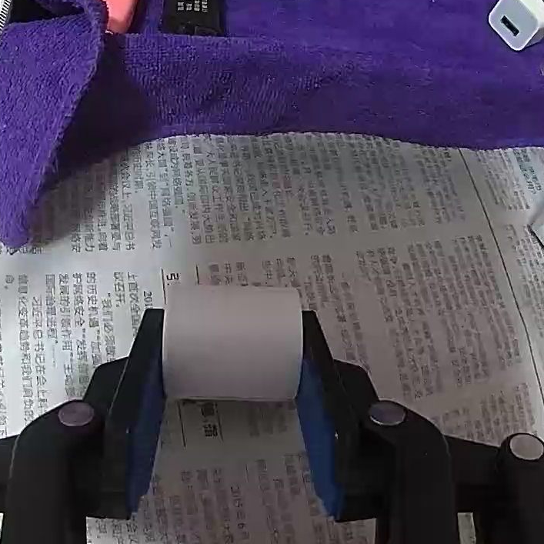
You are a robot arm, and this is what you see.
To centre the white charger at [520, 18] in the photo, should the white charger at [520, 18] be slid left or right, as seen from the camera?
left
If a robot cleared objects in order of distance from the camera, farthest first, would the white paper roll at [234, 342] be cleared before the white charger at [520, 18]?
no
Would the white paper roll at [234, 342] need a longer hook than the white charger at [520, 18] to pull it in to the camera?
no
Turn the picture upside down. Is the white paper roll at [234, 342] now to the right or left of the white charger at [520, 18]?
right
